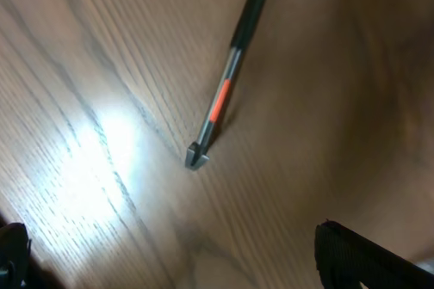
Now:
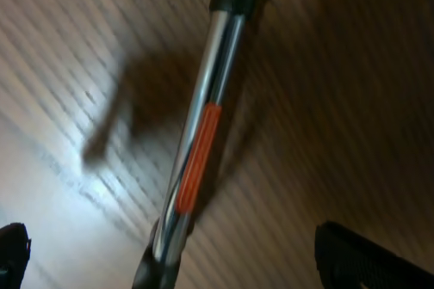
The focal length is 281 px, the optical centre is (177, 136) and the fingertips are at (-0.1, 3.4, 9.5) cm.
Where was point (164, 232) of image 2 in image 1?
[203, 132]
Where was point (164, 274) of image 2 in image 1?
[200, 150]
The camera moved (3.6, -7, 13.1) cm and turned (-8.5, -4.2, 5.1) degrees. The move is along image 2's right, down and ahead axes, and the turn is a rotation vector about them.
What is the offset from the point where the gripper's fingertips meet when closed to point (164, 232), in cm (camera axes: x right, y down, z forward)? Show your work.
Same point in image 1: (203, 132)
Lens distortion: small
Corrected for the turn = (203, 132) rotated by (8.5, 4.2, -5.1) degrees = (222, 86)
Shift in y = 86 − 232 = -146 px
Pixels from centre = 86 − 136 = -50 px
Depth = (focal length × move down − pixels from centre × move ahead) ÷ shift = (281 × (-7) − (-50) × 13.1) ÷ (-146) = (-1967 − (-655)) ÷ (-146) = -1312 ÷ (-146) = 9.0 cm
Right of the camera = (x − centre x) × depth ÷ focal length = (164 − 177) × 9.0 ÷ 281 = -0.4 cm
Down from the camera = (y − centre y) × depth ÷ focal length = (232 − 136) × 9.0 ÷ 281 = 3.1 cm
From the fingertips = (right, down, depth) − fingertips = (-0.4, 3.1, 9.0) − (-0.1, 3.4, 9.5) = (-0.3, -0.3, -0.5) cm
Is that point where the fingertips would close? yes
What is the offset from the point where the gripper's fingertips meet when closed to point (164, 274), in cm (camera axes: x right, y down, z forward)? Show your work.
Same point in image 1: (200, 150)
Lens distortion: small
Corrected for the turn = (200, 150) rotated by (8.5, 4.2, -5.1) degrees = (220, 105)
Shift in y = 105 − 274 = -169 px
Pixels from centre = 105 − 136 = -31 px
Depth = (focal length × move down − pixels from centre × move ahead) ÷ shift = (281 × (-7) − (-31) × 13.1) ÷ (-169) = (-1967 − (-406.1)) ÷ (-169) = -1560.9 ÷ (-169) = 9.2 cm
Right of the camera = (x − centre x) × depth ÷ focal length = (164 − 177) × 9.2 ÷ 281 = -0.4 cm
Down from the camera = (y − centre y) × depth ÷ focal length = (274 − 136) × 9.2 ÷ 281 = 4.5 cm
From the fingertips = (right, down, depth) − fingertips = (-0.4, 4.5, 9.2) − (-0.1, 3.4, 9.5) = (-0.3, 1.1, -0.3) cm
Is that point where the fingertips would close? yes
